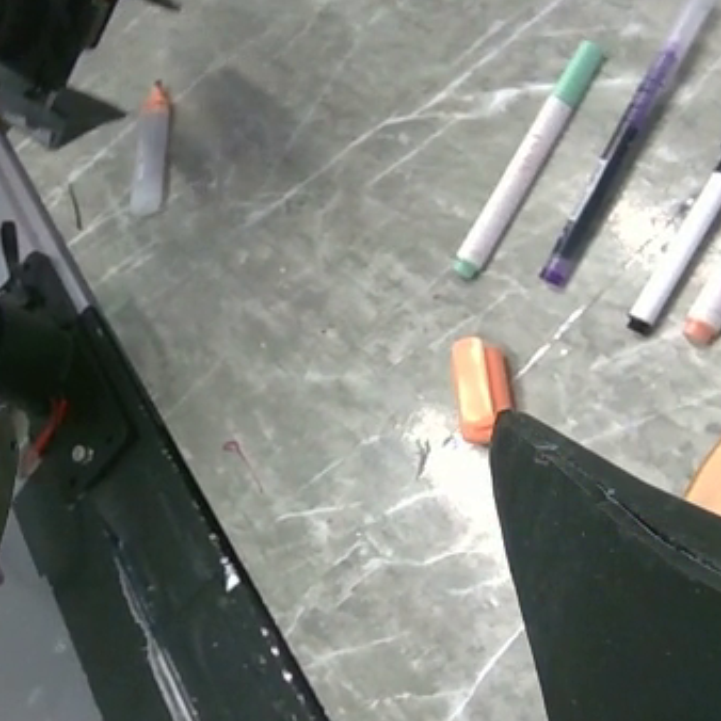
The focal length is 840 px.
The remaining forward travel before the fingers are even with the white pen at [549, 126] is 10 inches.
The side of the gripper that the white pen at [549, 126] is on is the right.
